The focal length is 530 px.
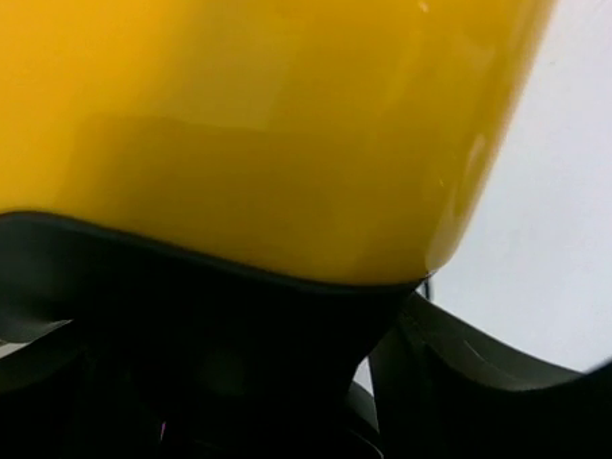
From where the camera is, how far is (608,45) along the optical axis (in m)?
0.23

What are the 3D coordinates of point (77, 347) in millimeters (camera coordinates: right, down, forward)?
(-38, 20, 88)

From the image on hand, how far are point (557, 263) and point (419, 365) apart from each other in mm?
212

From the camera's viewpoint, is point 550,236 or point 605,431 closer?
point 605,431

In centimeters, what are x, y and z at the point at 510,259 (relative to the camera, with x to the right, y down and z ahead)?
(10.3, 1.5, 27.1)

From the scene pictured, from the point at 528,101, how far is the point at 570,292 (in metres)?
0.10

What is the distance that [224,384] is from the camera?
0.10m

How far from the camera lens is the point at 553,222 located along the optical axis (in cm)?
26.0

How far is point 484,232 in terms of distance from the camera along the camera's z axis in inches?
10.58

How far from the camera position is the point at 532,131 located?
248mm

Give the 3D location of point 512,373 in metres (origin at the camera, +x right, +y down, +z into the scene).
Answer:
(0.028, 0.019, 0.072)

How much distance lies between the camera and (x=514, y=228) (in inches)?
10.42

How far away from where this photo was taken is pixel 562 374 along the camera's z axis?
75mm

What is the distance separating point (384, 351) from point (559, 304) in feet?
0.64

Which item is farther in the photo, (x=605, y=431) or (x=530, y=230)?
(x=530, y=230)

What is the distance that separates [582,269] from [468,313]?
60mm

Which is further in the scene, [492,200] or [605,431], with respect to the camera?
[492,200]

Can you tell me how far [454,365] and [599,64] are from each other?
0.21m

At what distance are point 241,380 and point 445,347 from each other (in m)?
0.04

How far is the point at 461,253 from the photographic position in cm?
27.5

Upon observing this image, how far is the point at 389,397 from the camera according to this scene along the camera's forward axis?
0.368 ft
